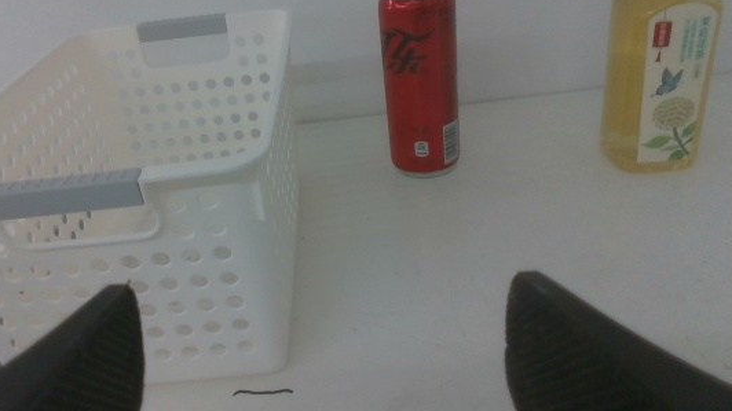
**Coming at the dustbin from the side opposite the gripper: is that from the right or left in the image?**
left

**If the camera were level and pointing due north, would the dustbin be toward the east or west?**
west

